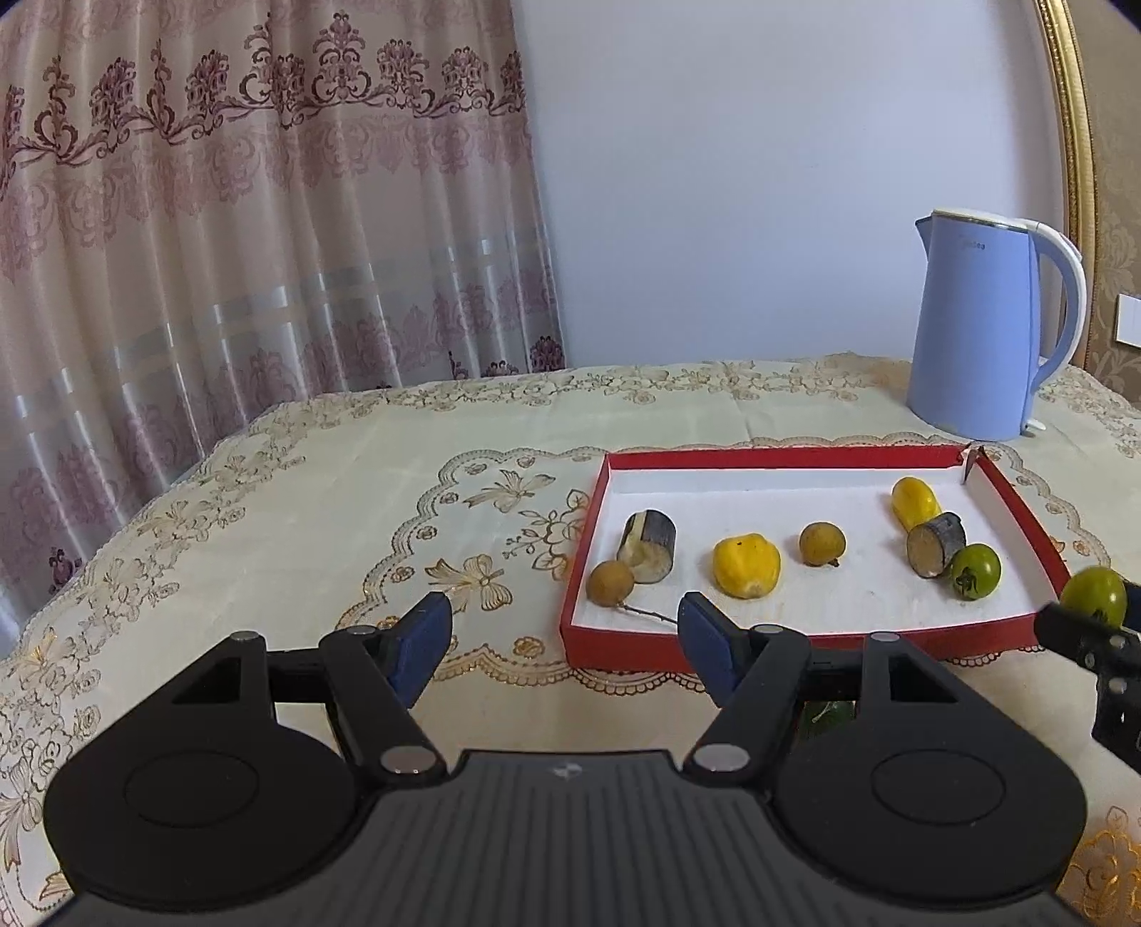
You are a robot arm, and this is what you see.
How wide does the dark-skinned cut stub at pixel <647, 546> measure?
3.3 centimetres.
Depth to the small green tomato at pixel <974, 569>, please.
25.1 centimetres.
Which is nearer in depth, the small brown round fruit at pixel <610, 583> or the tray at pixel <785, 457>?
The small brown round fruit.
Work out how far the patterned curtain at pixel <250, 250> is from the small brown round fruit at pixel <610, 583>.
87.0 centimetres.
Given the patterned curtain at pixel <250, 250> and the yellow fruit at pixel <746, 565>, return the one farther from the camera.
The patterned curtain.
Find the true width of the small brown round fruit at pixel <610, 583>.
2.6 centimetres.
